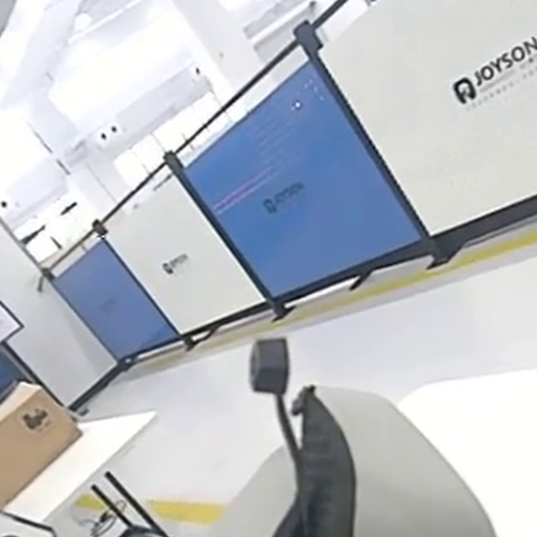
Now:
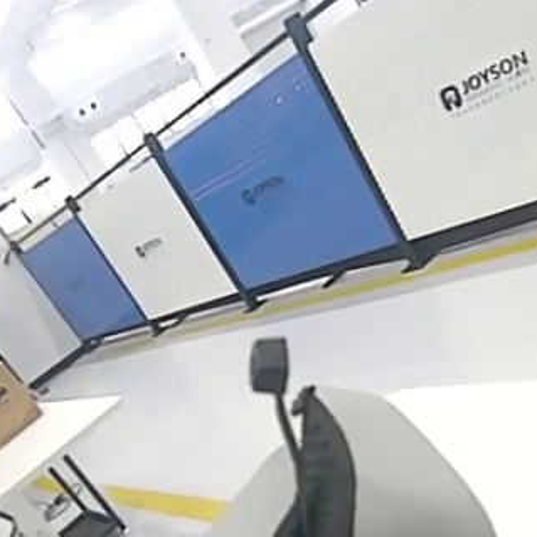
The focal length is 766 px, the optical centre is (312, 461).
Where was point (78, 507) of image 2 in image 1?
[123, 523]
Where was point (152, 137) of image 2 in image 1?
[172, 154]
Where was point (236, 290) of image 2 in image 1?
[264, 299]
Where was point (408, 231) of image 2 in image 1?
[430, 227]
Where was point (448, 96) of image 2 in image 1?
[461, 89]
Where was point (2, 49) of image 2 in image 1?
[23, 82]
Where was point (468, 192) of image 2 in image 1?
[488, 183]
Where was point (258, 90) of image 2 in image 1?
[273, 99]
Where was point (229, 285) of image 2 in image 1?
[257, 294]
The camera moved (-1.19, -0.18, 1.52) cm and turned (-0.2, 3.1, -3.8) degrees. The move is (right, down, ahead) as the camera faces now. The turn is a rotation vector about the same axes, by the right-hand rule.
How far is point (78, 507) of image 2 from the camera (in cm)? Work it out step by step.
Same point in image 1: (123, 523)
Lens distortion: small
Corrected for the turn = (123, 523) rotated by (0.2, -3.1, 3.8) degrees = (75, 507)
Parallax in x = 75 - 78 = -3 px, too small to triangulate
Depth ~ 246.5 cm
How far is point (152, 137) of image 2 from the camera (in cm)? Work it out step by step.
Same point in image 1: (172, 154)
Lens distortion: small
Corrected for the turn = (172, 154) rotated by (0.2, -3.1, 3.8) degrees = (150, 137)
Parallax in x = 150 - 152 = -2 px, too small to triangulate
Depth ~ 357.4 cm
